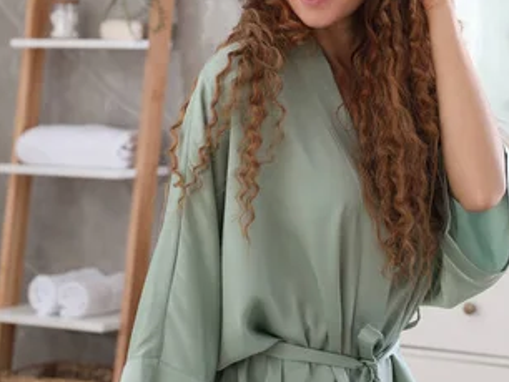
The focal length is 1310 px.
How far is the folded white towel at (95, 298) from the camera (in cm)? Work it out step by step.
Edge pixels: (58, 301), (123, 291)
Actual size ~ 19.4 cm
Apparent size = sqrt((123 - 58)**2 + (301 - 291)**2) = 66 px
Depth = focal length * actual size / apparent size = 1310 * 19.4 / 66 = 385.1 cm
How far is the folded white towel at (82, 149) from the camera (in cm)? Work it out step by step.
Edge pixels: (15, 142), (134, 148)
Actual size ~ 35.7 cm
Apparent size = sqrt((134 - 15)**2 + (148 - 142)**2) = 119 px
Depth = focal length * actual size / apparent size = 1310 * 35.7 / 119 = 393.0 cm
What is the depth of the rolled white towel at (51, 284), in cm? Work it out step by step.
Edge pixels: (39, 315), (94, 267)
Actual size ~ 21.7 cm
Apparent size = sqrt((94 - 39)**2 + (315 - 267)**2) = 73 px
Depth = focal length * actual size / apparent size = 1310 * 21.7 / 73 = 389.4 cm
